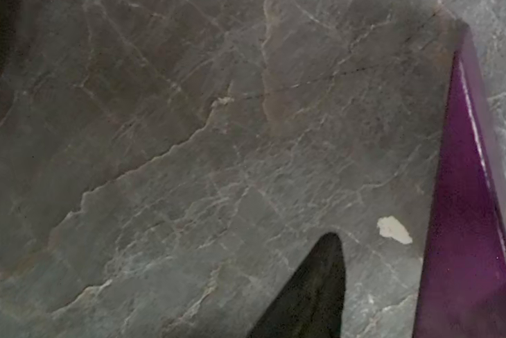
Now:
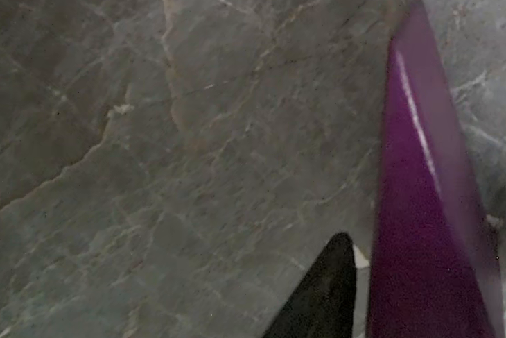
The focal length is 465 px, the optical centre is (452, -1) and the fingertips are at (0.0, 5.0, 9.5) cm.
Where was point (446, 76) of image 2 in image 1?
[485, 87]
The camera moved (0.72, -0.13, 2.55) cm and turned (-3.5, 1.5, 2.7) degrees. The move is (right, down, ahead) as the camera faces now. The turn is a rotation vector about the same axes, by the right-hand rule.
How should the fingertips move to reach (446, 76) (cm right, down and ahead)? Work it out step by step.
Match in image 1: (485, 87)
Lens distortion: small
With the camera's turn undone = (485, 87) rotated by (3.5, -1.5, -2.7) degrees = (476, 56)
Disparity in x = 476 − 446 = 30 px
Pixels from centre = 476 − 452 = 24 px
Depth = (focal length × move right − pixels from centre × move ahead) / disparity = (465 × 0.72 − 24 × 2.55) / 30 = (334.8 − 61.2) / 30 = 273.6 / 30 = 9.1 cm
Right of the camera = (x − centre x) × depth / focal length = (446 − 452) × 9.1 / 465 = -0.1 cm
Down from the camera = (y − centre y) × depth / focal length = (76 − (-1)) × 9.1 / 465 = 1.5 cm
From the fingertips = (right, down, depth) − fingertips = (-0.1, 1.5, 9.1) − (0.0, 5.0, 9.5) = (-0.1, -3.5, -0.4) cm
Between the fingers? no
